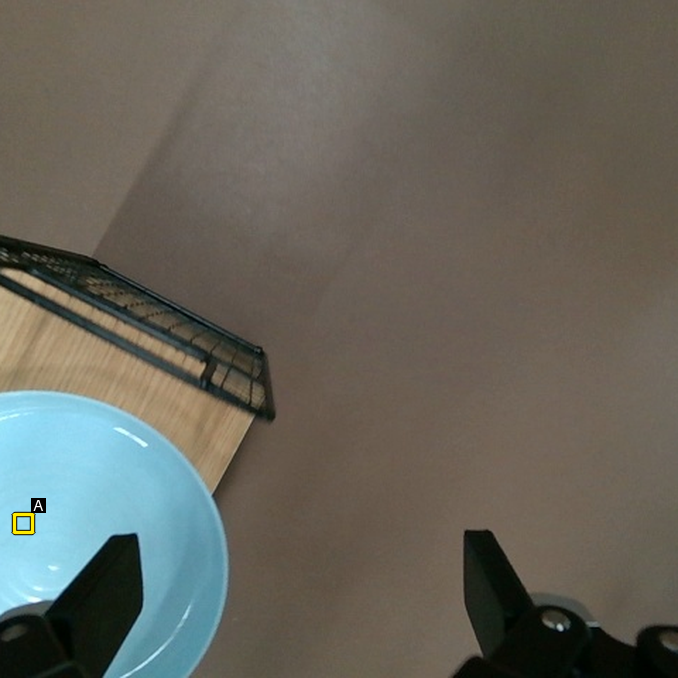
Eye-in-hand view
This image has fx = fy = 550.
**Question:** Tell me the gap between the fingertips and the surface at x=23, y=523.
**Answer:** Roughly 184 mm.

